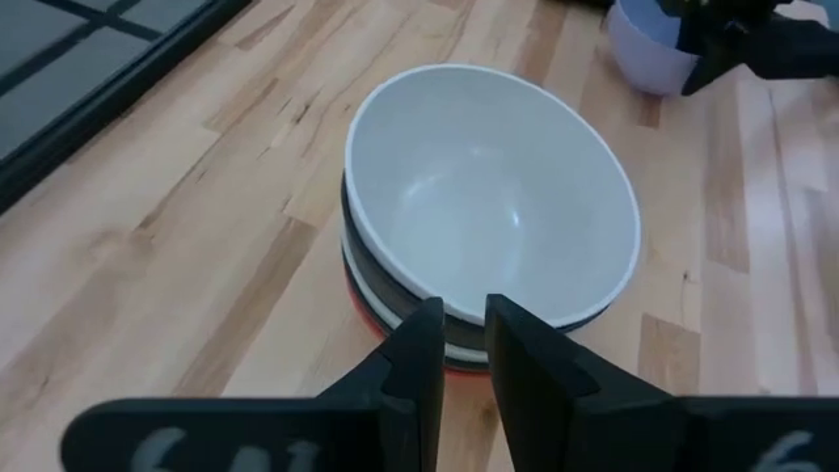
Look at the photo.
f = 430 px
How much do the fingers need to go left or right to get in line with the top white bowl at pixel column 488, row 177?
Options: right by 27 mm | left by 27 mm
right by 27 mm
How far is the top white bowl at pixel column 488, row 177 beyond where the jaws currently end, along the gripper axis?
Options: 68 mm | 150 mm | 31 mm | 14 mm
150 mm
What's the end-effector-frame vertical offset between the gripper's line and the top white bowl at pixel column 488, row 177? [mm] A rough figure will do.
Up by 5 mm
